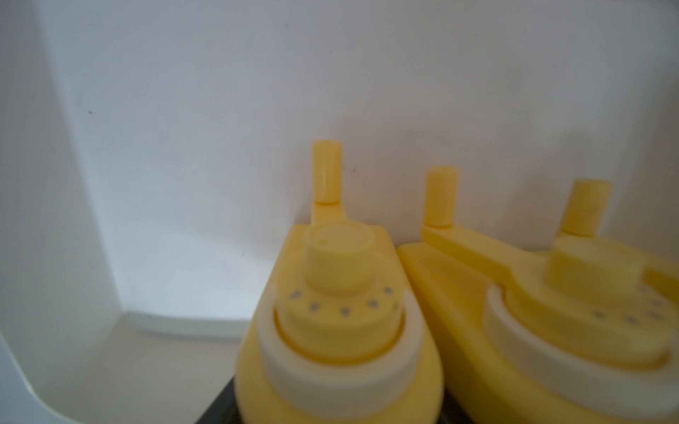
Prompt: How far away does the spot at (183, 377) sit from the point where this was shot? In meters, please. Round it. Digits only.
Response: 0.13

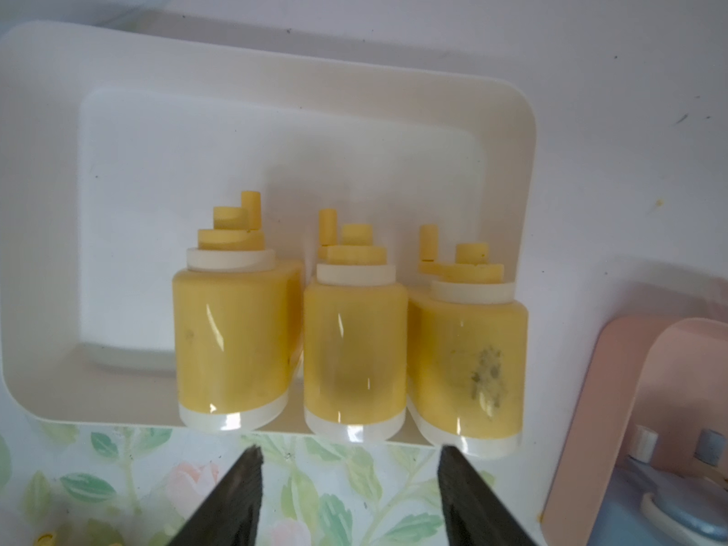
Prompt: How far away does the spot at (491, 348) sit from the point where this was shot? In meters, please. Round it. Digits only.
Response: 0.12

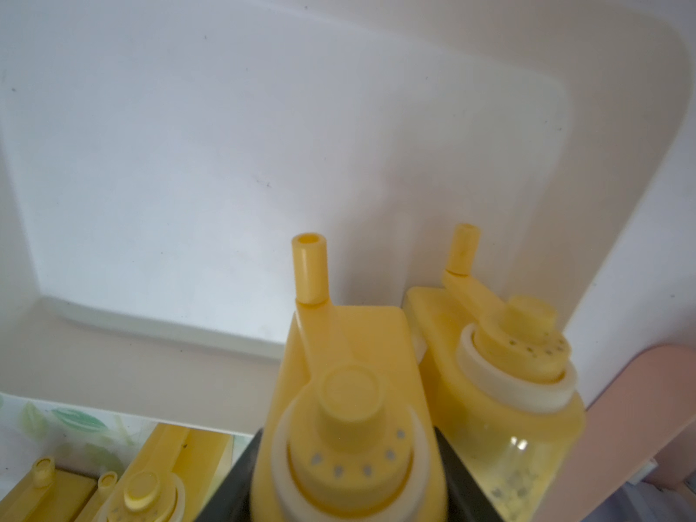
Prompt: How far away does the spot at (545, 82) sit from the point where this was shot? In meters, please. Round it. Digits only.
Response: 0.12

